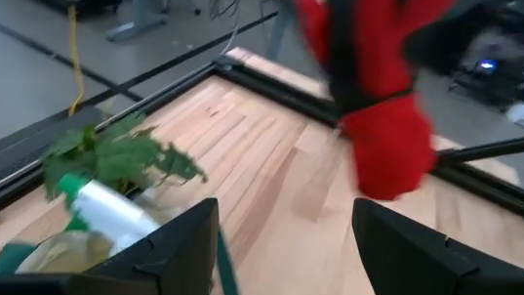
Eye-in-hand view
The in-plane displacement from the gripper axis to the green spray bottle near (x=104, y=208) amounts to 4.5in left and 1.9in down.
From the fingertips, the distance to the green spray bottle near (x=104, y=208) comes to 6.1in.
